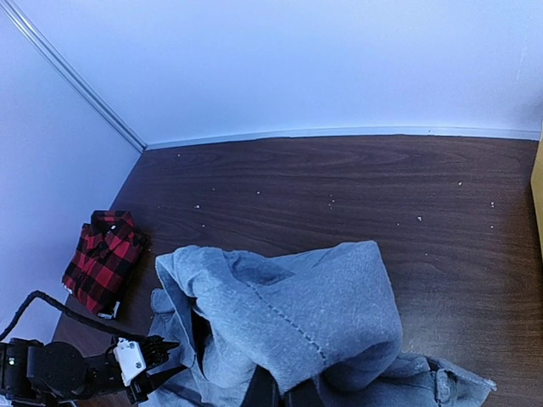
[INFO] lens-to-shirt near (322, 314) distance: 8.8 cm
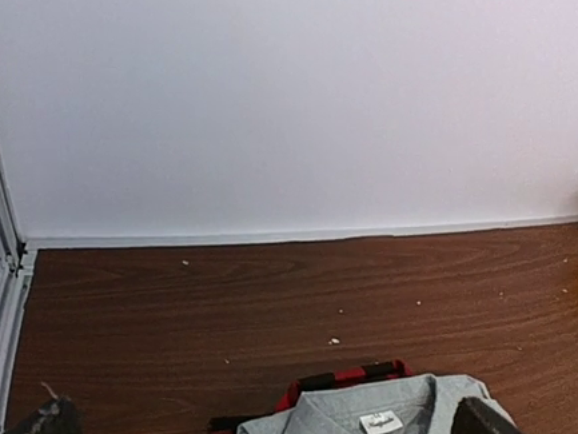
[INFO] lens-to-plaid shirt near (343, 375) distance: 41.5 cm
